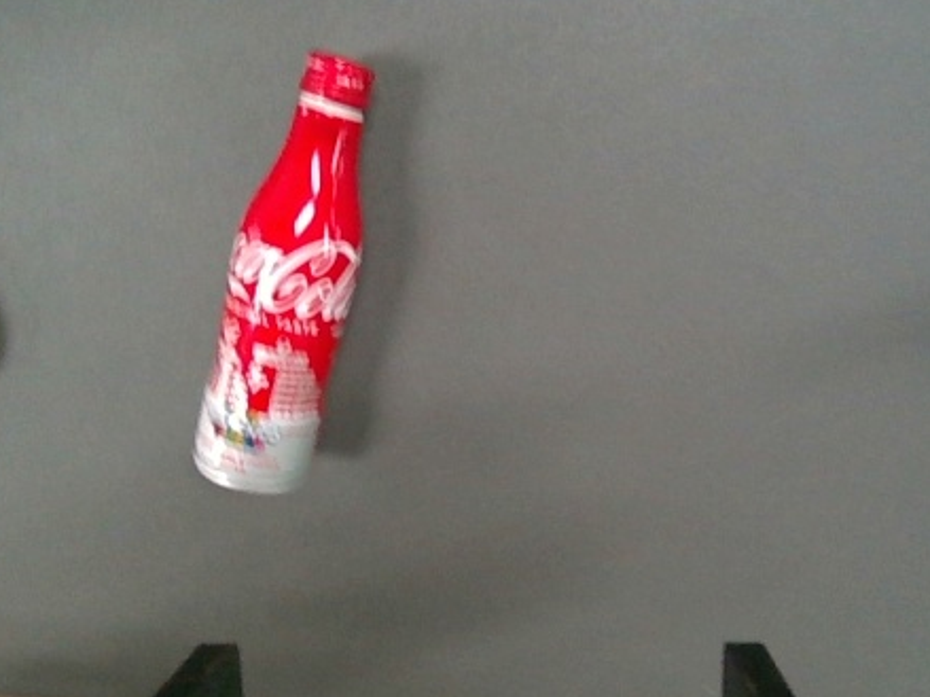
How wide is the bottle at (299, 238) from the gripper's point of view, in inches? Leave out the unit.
2.0
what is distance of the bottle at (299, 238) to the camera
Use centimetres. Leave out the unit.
32.4
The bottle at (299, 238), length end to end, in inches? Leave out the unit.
7.2
